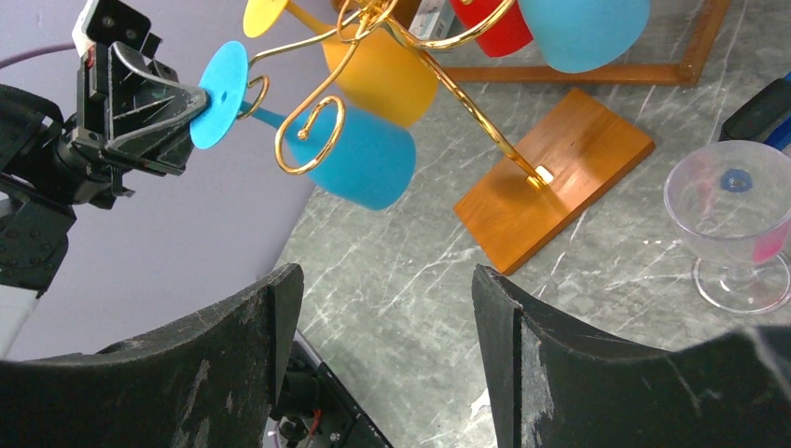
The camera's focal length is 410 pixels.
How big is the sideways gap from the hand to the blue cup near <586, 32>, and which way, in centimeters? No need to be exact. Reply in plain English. Seen from the wrist camera, the blue cup near <586, 32> is offset from the fingertips by 13 cm right.
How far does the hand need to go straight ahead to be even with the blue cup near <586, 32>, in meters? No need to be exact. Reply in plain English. Looking down the gripper's axis, the fingertips are behind the blue cup near <586, 32> by 0.19 m.
